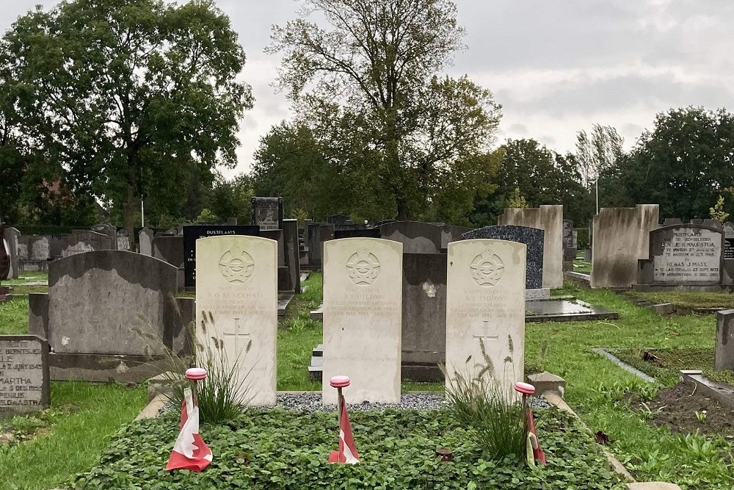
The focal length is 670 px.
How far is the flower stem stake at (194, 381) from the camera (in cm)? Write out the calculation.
Endpoints: (195, 367), (195, 405)
Actual span ≈ 26.0 cm
Span in the image = 405 − 367 = 38 px
Distance from the camera = focal length × actual span ÷ span in the image = 670 × 26.0 ÷ 38 = 458.4 cm
